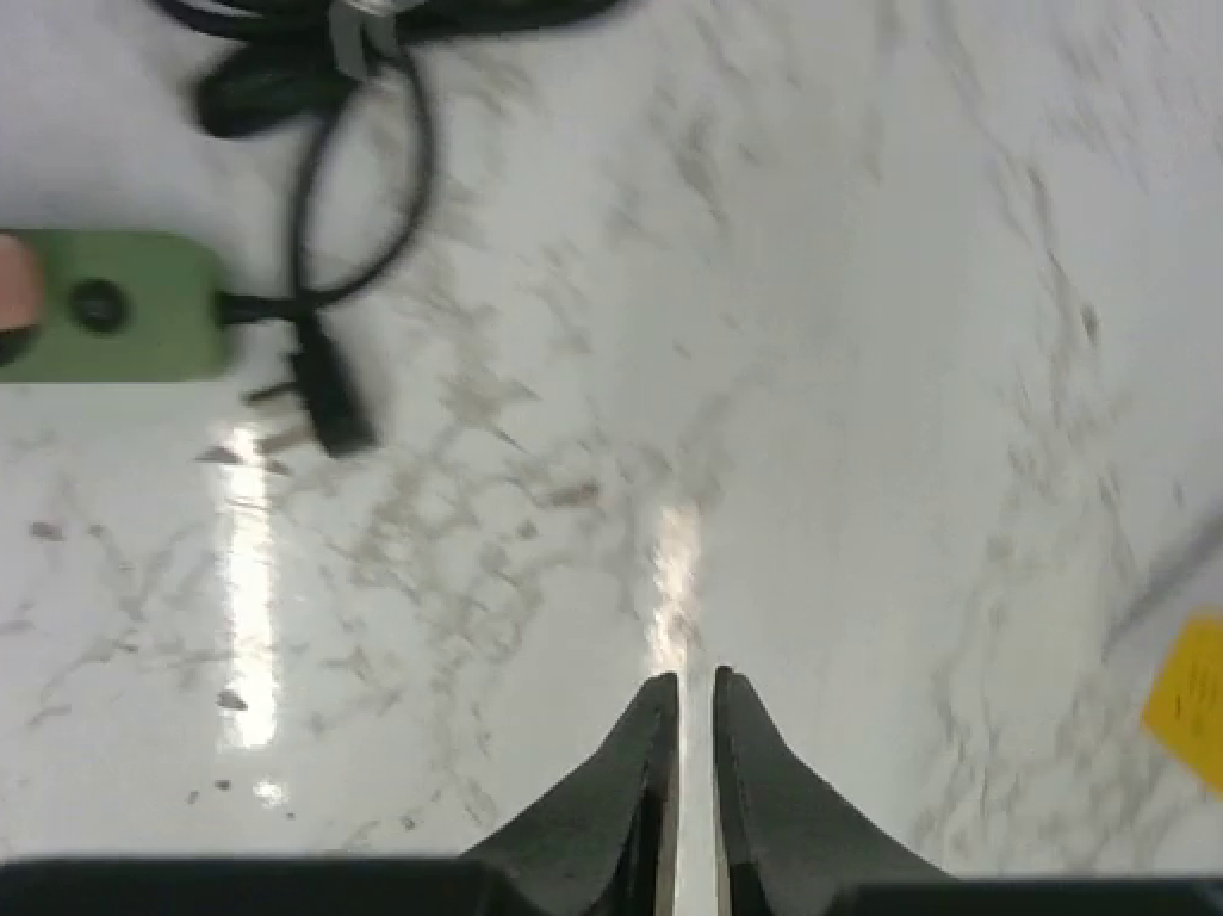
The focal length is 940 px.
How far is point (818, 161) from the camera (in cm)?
36.2
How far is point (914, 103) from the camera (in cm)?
36.7
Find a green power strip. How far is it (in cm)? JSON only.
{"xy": [132, 296], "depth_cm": 28.4}
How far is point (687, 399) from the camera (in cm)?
36.8
